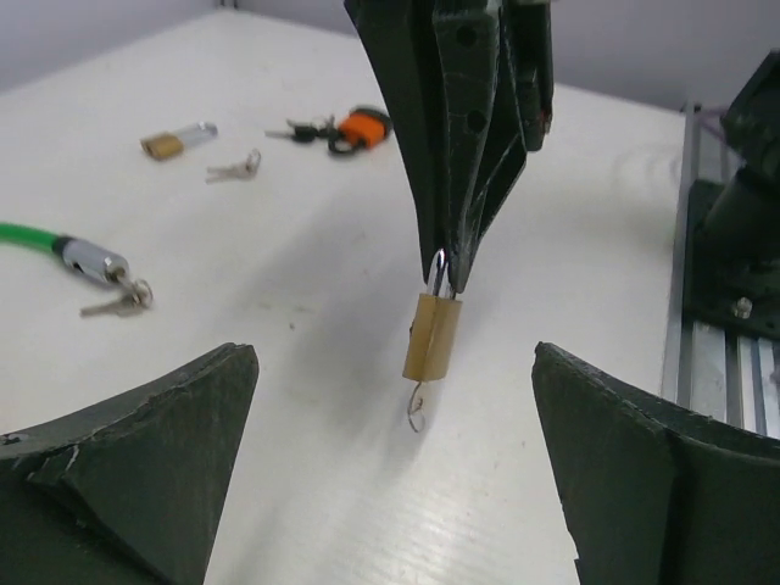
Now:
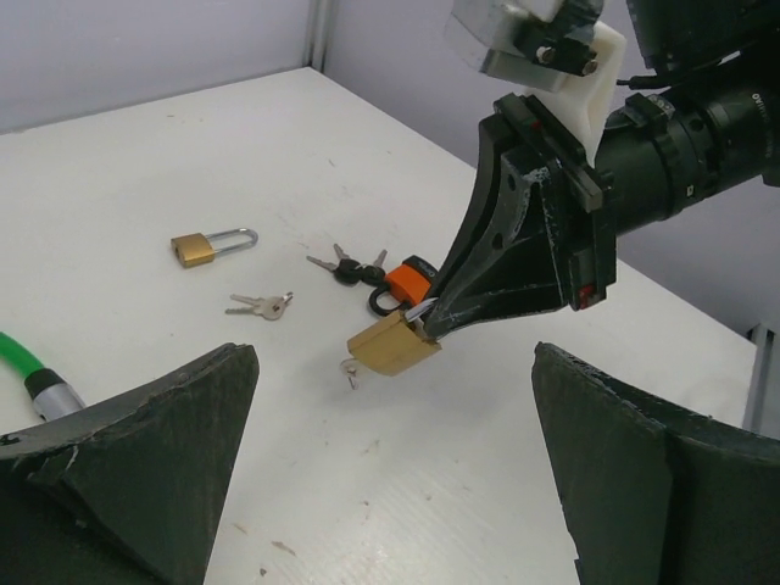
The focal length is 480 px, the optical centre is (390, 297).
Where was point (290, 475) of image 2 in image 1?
[295, 268]
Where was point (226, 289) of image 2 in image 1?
[200, 166]
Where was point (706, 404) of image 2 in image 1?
[647, 162]
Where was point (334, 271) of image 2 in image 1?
[292, 136]
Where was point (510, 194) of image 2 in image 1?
moved
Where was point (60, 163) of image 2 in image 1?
[20, 114]
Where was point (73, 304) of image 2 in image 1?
[71, 200]
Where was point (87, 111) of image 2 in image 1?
[30, 78]
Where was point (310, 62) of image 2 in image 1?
[222, 2]
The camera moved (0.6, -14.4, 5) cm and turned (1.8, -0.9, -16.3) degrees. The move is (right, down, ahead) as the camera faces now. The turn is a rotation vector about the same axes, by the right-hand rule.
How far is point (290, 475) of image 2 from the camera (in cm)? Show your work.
Same point in image 1: (295, 268)
Lens distortion: small
Without the rotation = (295, 268) rotated by (-1.8, 0.9, 16.3) degrees = (313, 259)
Parallax in y = 259 - 475 = -216 px
Pixels from centre = 259 - 297 = -38 px
Depth = (focal length * move down - pixels from centre * move ahead) / parallax = (480 * (-14.4) - (-38) * 5) / (-216) = (-6912 - (-190)) / (-216) = -6722 / (-216) = 31.1 cm
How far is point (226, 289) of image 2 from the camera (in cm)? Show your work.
Same point in image 1: (200, 166)
Lens distortion: small
Without the rotation = (200, 166) rotated by (-1.8, 0.9, 16.3) degrees = (252, 136)
Parallax in y = 136 - 289 = -153 px
Pixels from centre = 136 - 297 = -161 px
Depth = (focal length * move down - pixels from centre * move ahead) / parallax = (480 * (-14.4) - (-161) * 5) / (-153) = (-6912 - (-805)) / (-153) = -6107 / (-153) = 39.9 cm
